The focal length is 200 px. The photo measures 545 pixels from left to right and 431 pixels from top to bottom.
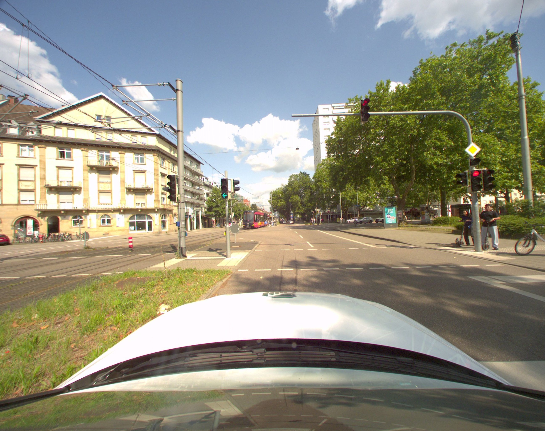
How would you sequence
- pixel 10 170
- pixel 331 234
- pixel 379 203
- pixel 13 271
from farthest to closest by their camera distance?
pixel 379 203, pixel 10 170, pixel 331 234, pixel 13 271

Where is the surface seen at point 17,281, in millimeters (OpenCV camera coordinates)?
(-7474, 1918, 5888)

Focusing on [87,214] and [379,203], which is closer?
[87,214]

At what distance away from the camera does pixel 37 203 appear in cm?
3136

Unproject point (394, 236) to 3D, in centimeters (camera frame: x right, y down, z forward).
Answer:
(805, 153, 1394)

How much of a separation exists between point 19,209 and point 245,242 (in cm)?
4033

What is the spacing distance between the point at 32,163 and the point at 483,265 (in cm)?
5123

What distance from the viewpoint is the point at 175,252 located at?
1020 centimetres

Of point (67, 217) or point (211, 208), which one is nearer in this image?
point (67, 217)

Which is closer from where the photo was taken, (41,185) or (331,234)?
(331,234)

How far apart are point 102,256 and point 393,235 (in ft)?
58.6

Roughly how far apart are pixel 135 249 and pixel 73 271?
638 centimetres

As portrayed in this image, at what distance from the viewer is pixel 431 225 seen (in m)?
22.6

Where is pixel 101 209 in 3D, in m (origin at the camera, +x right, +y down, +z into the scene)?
(-29.11, -0.81, 33.88)

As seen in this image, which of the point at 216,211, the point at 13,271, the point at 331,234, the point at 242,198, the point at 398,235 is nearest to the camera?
the point at 13,271

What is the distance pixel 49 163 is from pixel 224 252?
41266mm

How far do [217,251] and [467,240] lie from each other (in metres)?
11.8

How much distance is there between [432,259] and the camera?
6.98 meters

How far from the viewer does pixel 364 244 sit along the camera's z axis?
37.6 feet

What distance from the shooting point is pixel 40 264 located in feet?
28.6

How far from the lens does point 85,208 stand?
110 ft

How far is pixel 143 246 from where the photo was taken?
1443 centimetres

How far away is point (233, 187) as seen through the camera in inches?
328
